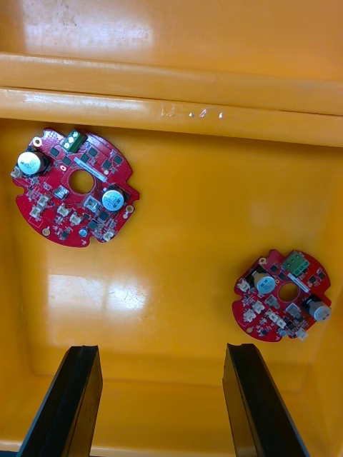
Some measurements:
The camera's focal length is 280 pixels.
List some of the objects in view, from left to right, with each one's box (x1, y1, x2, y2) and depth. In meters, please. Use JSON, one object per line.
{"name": "red circuit board", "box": [11, 129, 139, 247], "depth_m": 0.220}
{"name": "red circuit board", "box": [232, 250, 331, 342], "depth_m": 0.249}

